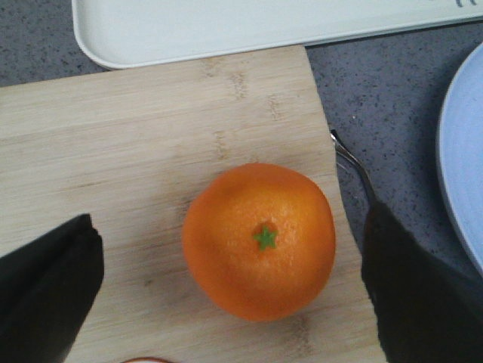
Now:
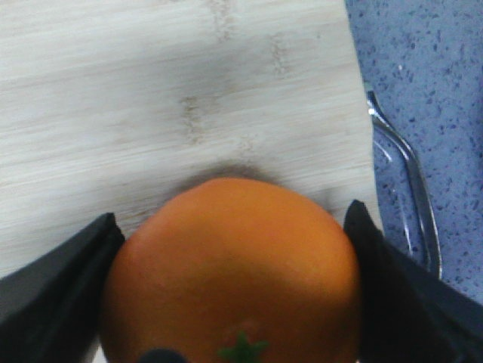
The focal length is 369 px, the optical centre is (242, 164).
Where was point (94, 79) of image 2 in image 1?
[162, 120]
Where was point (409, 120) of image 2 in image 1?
[362, 150]
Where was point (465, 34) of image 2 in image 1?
[396, 97]
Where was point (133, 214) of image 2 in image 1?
[183, 202]
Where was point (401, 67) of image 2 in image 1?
[354, 117]
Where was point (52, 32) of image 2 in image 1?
[138, 93]
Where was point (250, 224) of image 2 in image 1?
[259, 179]
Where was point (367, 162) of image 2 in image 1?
[333, 171]
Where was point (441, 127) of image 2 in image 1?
[384, 155]
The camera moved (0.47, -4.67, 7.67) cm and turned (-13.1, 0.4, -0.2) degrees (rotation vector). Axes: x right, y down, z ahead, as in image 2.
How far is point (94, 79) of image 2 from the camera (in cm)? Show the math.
Same point in image 1: (162, 120)
Lens distortion: small
Corrected for the turn = (162, 120) rotated by (13.1, -0.4, 0.2) degrees = (155, 30)
Parallax in x = 155 - 94 = 61 px
Pixels from centre = 155 - 242 = -87 px
Depth = (focal length × move right - pixels from centre × move ahead) / parallax = (369 × 0.47 - (-87) × 7.67) / 61 = (173.43 - (-667.29)) / 61 = 840.72 / 61 = 13.8 cm
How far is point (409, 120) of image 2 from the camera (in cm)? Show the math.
Same point in image 1: (362, 150)
Lens distortion: small
Corrected for the turn = (362, 150) rotated by (13.1, -0.4, 0.2) degrees = (364, 64)
Parallax in y = 64 - 120 = -56 px
Pixels from centre = 64 - 164 = -100 px
Depth = (focal length × move down - pixels from centre × move ahead) / parallax = (369 × (-4.67) - (-100) × 7.67) / (-56) = (-1723.23 - (-767)) / (-56) = -956.23 / (-56) = 17.1 cm
